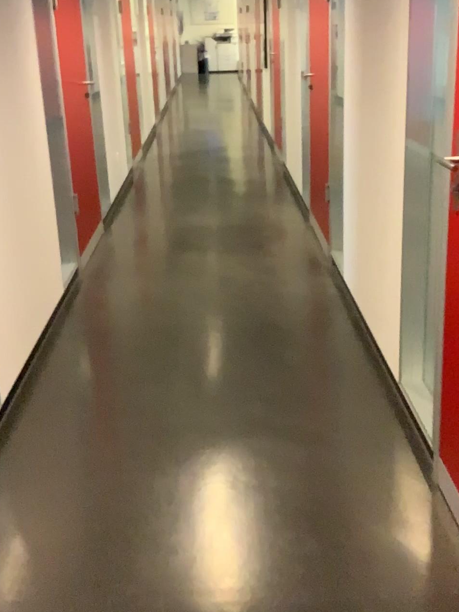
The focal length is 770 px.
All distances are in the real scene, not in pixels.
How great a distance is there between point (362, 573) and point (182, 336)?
69.1 inches

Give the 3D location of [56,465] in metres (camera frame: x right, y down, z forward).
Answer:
(-0.58, 0.53, 2.66)

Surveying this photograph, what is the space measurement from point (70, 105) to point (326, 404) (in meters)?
2.44

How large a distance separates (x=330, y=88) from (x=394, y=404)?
2041 millimetres

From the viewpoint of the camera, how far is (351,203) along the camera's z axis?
10.8 feet

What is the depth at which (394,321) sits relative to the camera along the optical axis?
3032 millimetres

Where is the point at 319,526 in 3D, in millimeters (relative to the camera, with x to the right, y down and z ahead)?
(263, 644, 2303)

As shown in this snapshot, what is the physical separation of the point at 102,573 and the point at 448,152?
59.1 inches

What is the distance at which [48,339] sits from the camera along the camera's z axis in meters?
3.70

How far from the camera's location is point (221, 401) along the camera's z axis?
306 centimetres

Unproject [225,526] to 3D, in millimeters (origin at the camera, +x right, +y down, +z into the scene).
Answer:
(-11, 647, 2324)

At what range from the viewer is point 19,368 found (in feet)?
10.7

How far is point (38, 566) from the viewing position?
2.19 m

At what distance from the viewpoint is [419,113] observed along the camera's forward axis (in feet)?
8.25

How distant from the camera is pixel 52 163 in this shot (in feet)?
13.2

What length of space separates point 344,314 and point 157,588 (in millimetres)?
2059

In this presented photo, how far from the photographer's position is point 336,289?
426 centimetres

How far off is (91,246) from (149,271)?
63 cm
